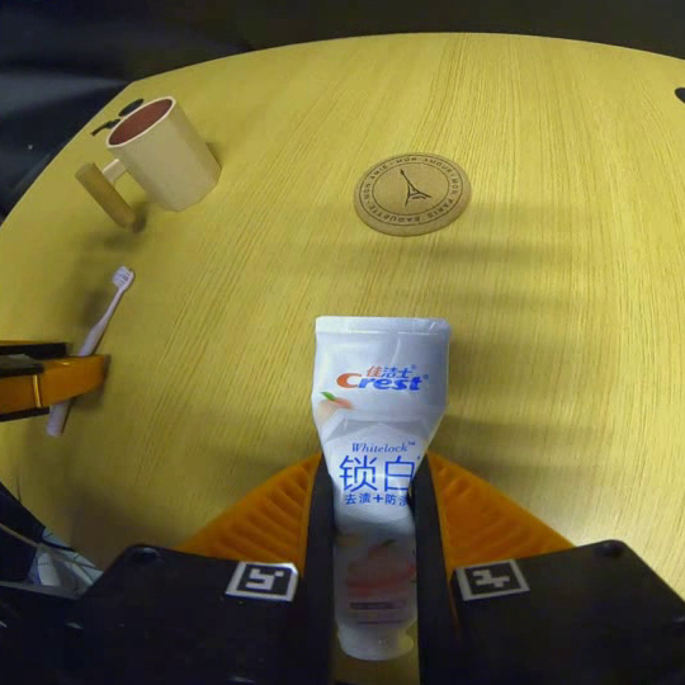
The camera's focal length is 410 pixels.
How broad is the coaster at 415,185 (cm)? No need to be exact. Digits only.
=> 9
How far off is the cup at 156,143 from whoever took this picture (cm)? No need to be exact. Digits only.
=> 29
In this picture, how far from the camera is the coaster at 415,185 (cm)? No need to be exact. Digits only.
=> 32
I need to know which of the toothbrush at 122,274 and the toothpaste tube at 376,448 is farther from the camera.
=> toothbrush
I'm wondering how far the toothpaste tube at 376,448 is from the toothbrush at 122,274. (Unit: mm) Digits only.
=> 308
